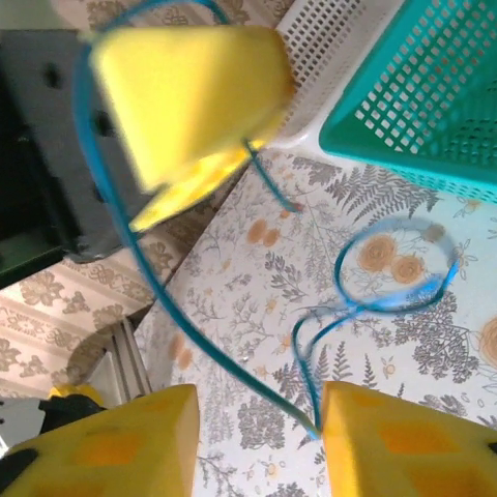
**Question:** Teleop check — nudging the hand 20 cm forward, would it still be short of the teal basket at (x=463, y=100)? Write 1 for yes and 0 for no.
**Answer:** 1

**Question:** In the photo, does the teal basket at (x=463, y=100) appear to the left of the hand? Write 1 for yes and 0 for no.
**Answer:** 0

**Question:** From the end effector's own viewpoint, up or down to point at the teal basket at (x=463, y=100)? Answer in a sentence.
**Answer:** The gripper, to aim squarely at the teal basket at (x=463, y=100), must move in the image up.

